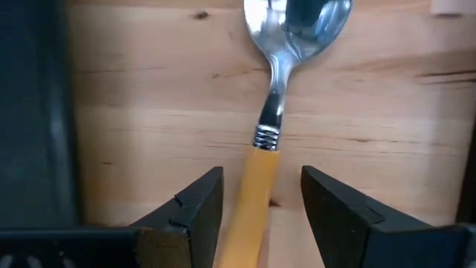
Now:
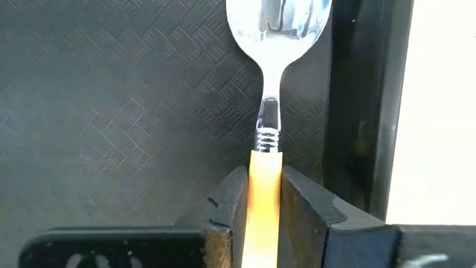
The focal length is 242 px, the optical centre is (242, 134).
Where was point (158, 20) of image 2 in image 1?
out of view
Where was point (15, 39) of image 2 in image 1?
out of view
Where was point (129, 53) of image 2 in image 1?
out of view
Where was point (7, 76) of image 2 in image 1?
out of view
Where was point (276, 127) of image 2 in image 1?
moved
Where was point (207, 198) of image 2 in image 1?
on the gripper
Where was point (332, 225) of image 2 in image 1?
on the gripper
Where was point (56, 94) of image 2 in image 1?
out of view
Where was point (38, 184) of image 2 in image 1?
out of view
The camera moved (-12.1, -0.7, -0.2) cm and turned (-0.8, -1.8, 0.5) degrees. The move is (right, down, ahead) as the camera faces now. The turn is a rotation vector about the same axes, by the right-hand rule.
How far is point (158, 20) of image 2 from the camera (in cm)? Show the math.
In image 1: out of view, so can't triangulate
Estimated depth ≈ 11.3 cm
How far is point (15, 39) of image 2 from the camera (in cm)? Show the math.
In image 1: out of view, so can't triangulate
Estimated depth ≈ 11.9 cm
